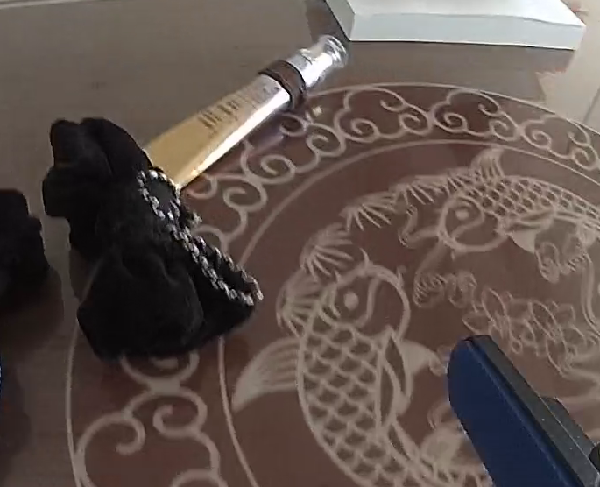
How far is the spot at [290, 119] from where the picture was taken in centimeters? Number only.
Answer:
28.0
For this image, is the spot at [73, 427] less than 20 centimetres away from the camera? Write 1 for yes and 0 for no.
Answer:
1
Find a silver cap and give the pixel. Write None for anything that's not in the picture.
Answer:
[324, 55]
